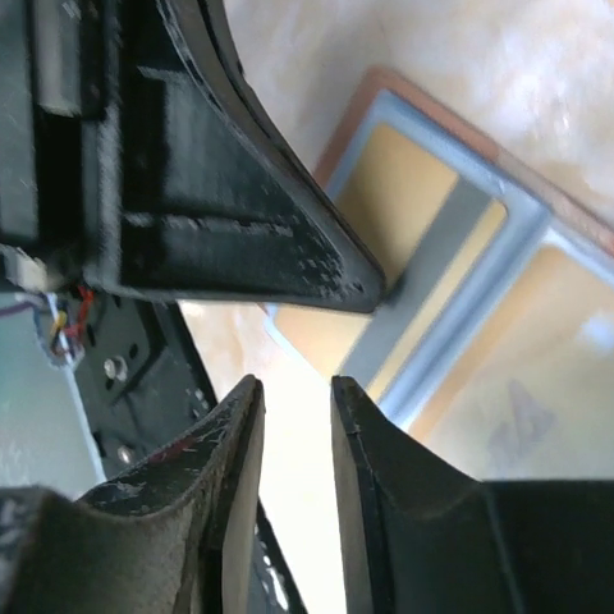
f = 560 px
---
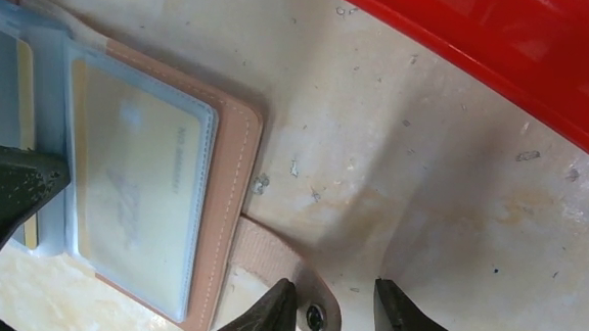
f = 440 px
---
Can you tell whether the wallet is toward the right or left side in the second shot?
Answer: left
